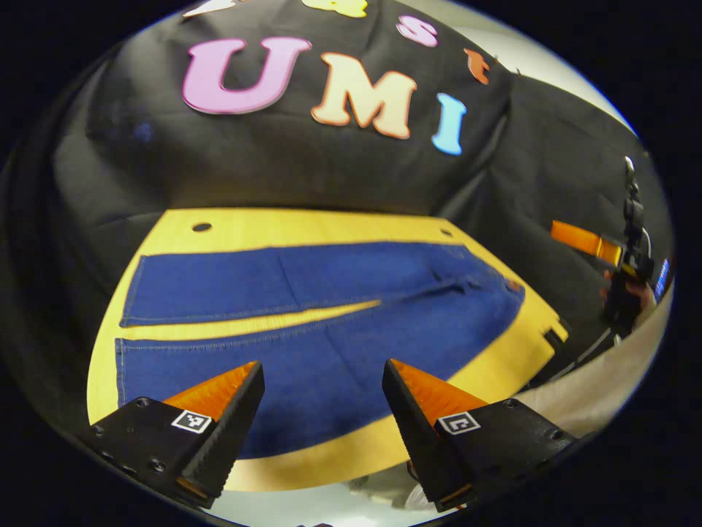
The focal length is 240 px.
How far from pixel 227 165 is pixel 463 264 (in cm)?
69.6

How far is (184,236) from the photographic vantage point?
1.417 feet

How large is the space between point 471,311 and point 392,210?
482 millimetres

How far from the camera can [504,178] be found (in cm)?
77.3

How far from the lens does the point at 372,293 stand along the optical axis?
41.3 centimetres

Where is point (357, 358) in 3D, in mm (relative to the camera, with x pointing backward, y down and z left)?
(-284, 141, -11)

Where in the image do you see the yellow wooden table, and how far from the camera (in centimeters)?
[298, 219], 62.1 centimeters

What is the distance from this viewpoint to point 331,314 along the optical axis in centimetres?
34.7

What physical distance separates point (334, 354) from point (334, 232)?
0.395 metres

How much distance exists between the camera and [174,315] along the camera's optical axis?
10.12 inches

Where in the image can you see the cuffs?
[126, 322]

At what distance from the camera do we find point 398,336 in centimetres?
33.4

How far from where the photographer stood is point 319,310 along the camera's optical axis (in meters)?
0.350

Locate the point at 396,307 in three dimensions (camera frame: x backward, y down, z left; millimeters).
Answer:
(-390, 85, -79)

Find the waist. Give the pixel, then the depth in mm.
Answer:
[506,293], 503 mm

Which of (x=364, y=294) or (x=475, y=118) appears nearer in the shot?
(x=364, y=294)

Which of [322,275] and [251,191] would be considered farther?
[251,191]

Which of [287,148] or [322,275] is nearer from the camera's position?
[322,275]

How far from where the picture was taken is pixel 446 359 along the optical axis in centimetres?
31.0

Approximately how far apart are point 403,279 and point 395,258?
0.249ft
